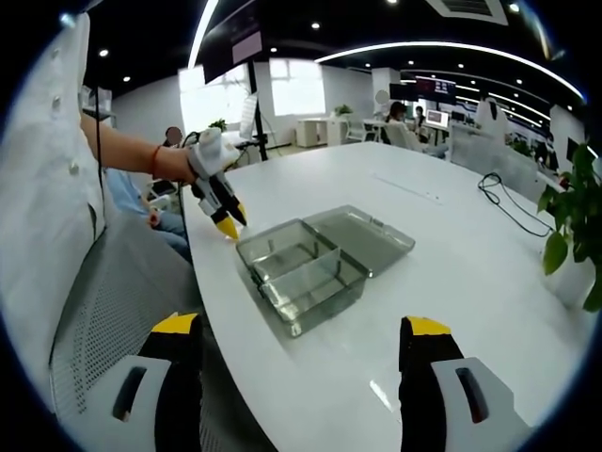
Give me the depth of the spot at x=174, y=219.
Answer: 42.9 inches
Where along the depth axis is the spot at x=409, y=297, counting from the camera?
Answer: 9.1 inches
From this vantage point, how far off is the spot at x=397, y=332?
Answer: 7.5 inches
Give me the range from the camera to the spot at x=228, y=121.
Answer: 162.3 inches
From the camera's point of view, is the spot at x=213, y=249 or the spot at x=133, y=201 farther away?
Answer: the spot at x=133, y=201
The spot at x=397, y=332 is how far from the spot at x=228, y=121?
Answer: 204.5 inches
